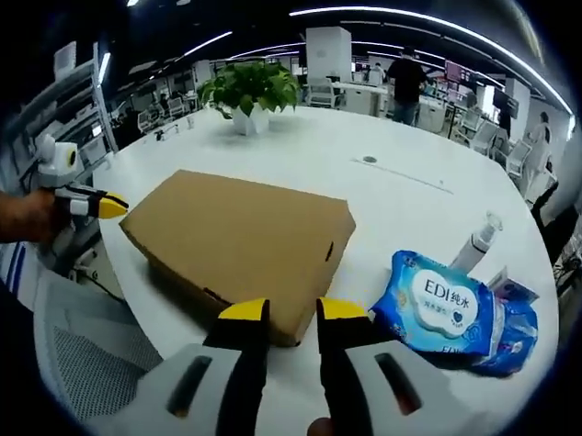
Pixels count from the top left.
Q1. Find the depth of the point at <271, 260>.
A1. The camera is 0.156 meters from the point at <271, 260>.

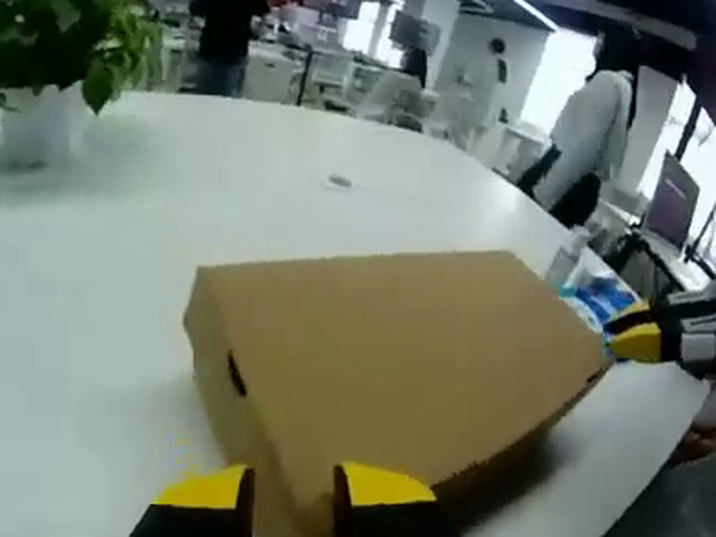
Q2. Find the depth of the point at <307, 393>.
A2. The camera is 0.147 meters from the point at <307, 393>.

